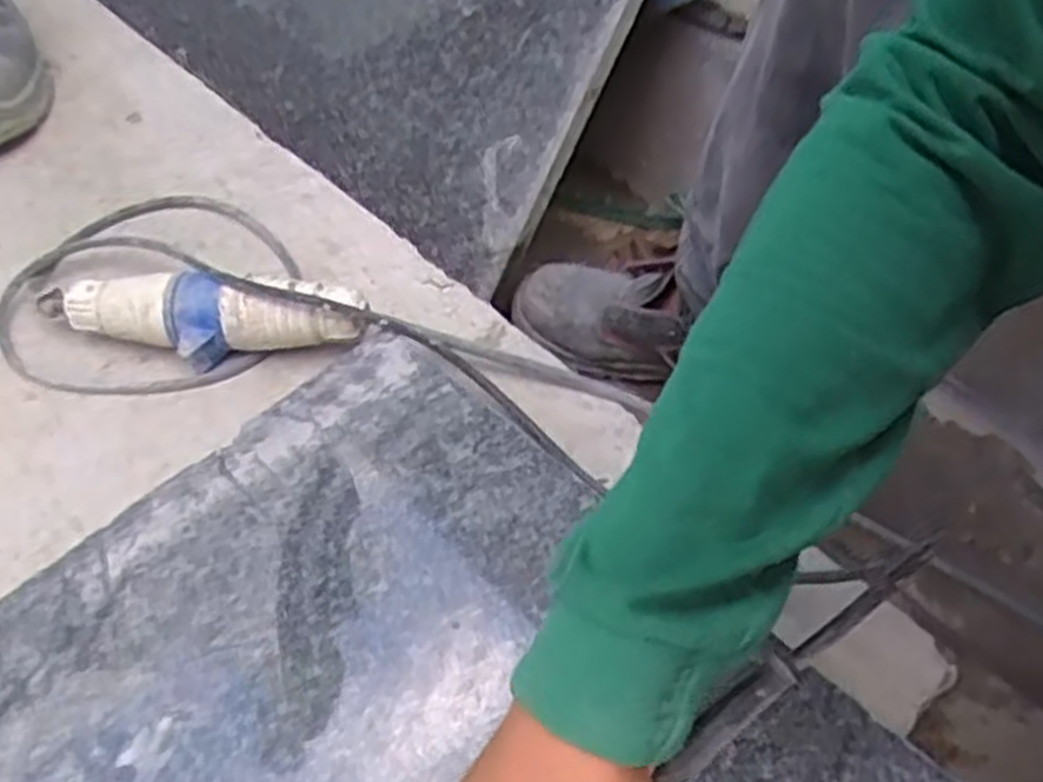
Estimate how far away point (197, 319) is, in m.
0.584
